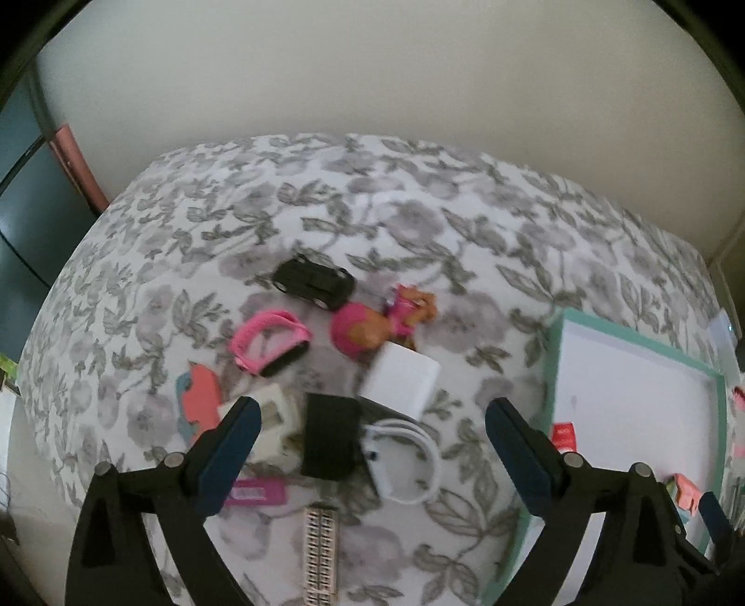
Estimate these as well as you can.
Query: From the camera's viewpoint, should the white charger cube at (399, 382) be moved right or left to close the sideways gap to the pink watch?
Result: Left
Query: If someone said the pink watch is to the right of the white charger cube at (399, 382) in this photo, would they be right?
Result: No
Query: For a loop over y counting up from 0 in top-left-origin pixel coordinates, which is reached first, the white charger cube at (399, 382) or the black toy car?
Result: The black toy car
